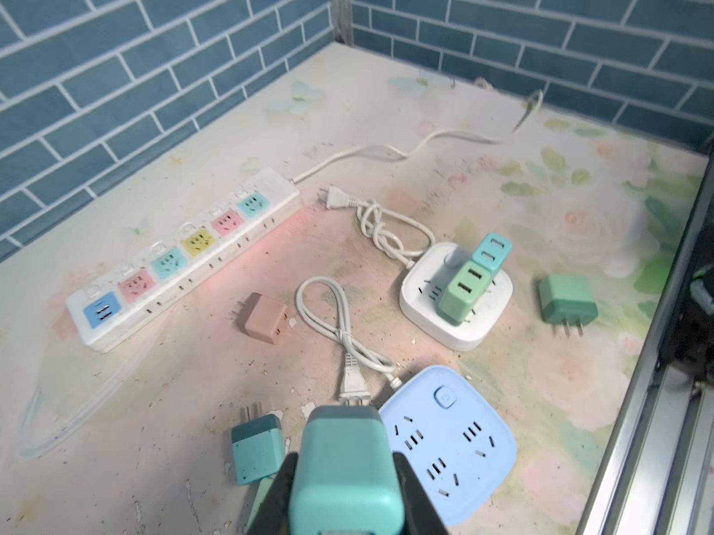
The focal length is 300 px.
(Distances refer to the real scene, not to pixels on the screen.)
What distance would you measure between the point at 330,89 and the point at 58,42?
15.56 inches

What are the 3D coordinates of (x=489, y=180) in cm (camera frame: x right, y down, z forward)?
(19.0, -11.6, 44.9)

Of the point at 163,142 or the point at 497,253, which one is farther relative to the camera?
the point at 163,142

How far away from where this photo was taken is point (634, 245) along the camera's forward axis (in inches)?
15.05

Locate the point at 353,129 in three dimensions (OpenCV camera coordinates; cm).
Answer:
(-0.8, -21.9, 52.7)

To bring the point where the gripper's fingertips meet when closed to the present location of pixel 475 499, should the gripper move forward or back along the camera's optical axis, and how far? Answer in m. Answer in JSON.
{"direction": "forward", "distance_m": 0.132}

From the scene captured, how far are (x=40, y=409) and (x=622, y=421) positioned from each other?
57.4 centimetres

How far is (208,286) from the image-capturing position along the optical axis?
36.4cm

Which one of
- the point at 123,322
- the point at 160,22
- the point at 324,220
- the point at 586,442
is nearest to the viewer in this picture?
the point at 586,442

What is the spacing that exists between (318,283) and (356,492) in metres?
0.30

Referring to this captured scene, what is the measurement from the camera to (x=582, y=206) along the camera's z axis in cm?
41.8

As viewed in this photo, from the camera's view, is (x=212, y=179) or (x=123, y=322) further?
(x=212, y=179)

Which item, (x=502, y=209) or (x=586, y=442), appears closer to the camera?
(x=586, y=442)

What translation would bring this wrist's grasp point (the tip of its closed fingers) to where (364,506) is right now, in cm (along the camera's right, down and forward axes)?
(0.5, -0.9, -3.1)

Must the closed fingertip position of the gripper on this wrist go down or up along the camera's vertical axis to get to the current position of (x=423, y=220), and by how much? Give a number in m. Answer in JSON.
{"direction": "up", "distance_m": 0.113}

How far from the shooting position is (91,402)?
0.966 feet

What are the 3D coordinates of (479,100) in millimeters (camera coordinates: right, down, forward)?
(217, -277, 562)

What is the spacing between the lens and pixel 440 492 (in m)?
0.23

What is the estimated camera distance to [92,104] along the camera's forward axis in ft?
1.43

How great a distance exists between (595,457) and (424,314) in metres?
0.18

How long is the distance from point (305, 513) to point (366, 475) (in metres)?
0.01

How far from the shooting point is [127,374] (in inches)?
12.15

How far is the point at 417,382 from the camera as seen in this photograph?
0.27 metres

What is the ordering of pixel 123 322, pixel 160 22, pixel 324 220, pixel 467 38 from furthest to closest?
pixel 467 38, pixel 160 22, pixel 324 220, pixel 123 322

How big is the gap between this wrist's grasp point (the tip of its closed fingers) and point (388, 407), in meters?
0.18

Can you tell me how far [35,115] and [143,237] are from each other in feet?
0.65

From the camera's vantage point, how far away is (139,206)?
1.458 ft
